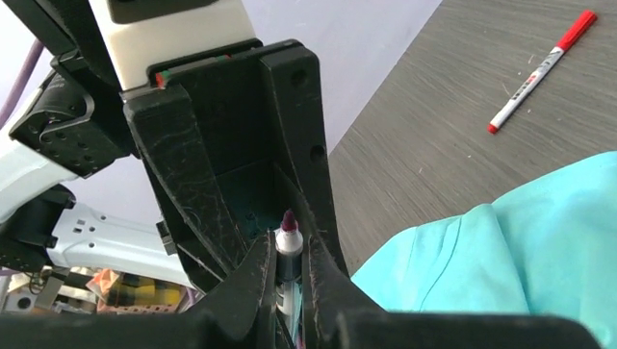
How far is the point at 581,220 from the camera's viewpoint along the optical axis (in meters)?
0.310

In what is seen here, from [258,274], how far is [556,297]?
0.957ft

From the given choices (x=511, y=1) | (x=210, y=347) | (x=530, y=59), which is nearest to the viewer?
(x=210, y=347)

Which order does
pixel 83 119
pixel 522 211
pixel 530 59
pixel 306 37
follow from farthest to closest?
pixel 306 37
pixel 530 59
pixel 522 211
pixel 83 119

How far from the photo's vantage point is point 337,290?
3.53 inches

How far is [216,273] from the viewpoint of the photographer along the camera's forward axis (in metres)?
0.187

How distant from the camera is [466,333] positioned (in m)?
0.032

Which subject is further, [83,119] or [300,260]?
[83,119]

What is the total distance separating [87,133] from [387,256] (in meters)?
0.317

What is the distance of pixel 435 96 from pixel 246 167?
17.00 inches

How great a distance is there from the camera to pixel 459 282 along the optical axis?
0.353 metres

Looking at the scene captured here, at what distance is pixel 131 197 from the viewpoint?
75.2 cm

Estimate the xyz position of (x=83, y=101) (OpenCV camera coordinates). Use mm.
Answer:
(-140, -45, 256)

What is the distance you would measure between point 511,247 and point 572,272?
58 millimetres

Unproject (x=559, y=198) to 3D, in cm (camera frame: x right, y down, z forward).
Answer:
(20.8, 2.0, 34.7)

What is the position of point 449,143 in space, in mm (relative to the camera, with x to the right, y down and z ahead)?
(166, -36, 494)

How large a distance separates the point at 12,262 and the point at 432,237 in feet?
1.395

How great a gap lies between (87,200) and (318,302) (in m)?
0.772

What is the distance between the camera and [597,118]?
0.359 meters

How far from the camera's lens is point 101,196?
2.431ft

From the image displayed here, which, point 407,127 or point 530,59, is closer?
point 530,59

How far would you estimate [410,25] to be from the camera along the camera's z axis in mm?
708
